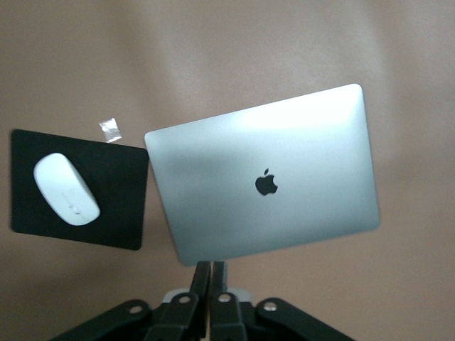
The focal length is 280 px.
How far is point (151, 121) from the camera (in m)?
0.39
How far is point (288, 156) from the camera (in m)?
0.39
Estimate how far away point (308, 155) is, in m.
0.39
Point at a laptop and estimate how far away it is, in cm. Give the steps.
Location: (264, 177)
Endpoints: (163, 203), (370, 155)
Size in the image = √((370 − 163)² + (203 − 155)²) = 212 px
Physical size ≈ 30.3 cm
Distance = focal length × physical size / size in the image = 280 × 30.3 / 212 = 40.0 cm
